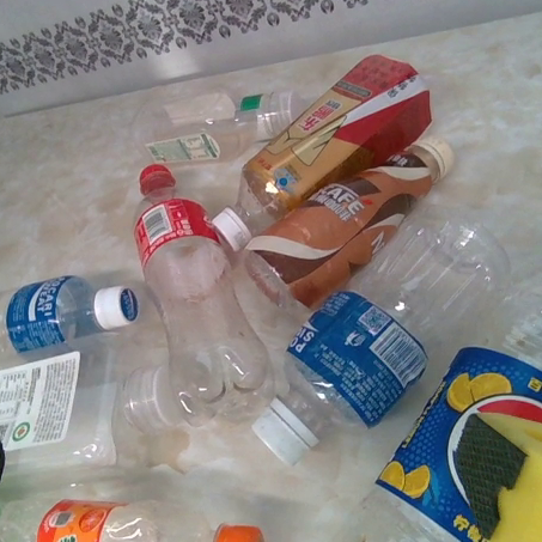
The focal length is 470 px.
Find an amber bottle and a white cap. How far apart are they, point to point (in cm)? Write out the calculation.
Amber bottle: at (336, 128), depth ≈ 32.8 cm
White cap: at (286, 432), depth ≈ 23.7 cm
Difference in the image plane ≈ 18.5 cm
Depth difference = 32.8 − 23.7 = 9.1 cm
Distance = √(difference in the image plane² + depth difference²) = √(18.5² + 9.1²) = 20.6 cm
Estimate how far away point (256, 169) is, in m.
0.338
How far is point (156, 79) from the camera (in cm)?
61.9
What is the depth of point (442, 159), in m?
0.326
